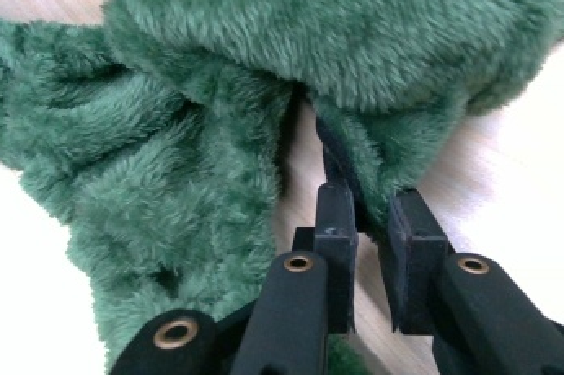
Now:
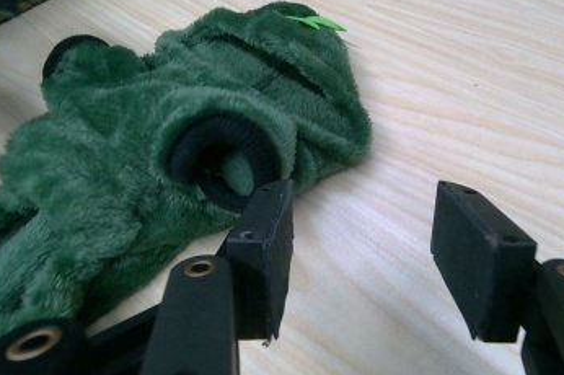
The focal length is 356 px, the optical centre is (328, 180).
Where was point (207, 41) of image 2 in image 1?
out of view
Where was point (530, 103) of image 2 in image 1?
out of view
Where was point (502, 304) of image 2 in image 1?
on the gripper
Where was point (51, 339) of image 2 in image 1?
on the gripper
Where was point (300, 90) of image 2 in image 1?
out of view
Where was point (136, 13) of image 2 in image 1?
out of view
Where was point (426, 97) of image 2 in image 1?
out of view
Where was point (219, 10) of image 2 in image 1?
out of view
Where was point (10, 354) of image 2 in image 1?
on the gripper
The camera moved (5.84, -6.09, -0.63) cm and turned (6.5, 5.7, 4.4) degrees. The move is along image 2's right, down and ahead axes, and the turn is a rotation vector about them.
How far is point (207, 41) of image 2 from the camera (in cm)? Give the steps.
Same point in image 1: out of view, so can't triangulate
Depth ≈ 22.3 cm
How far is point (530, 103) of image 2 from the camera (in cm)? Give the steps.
Same point in image 1: out of view, so can't triangulate
Depth ≈ 19.8 cm
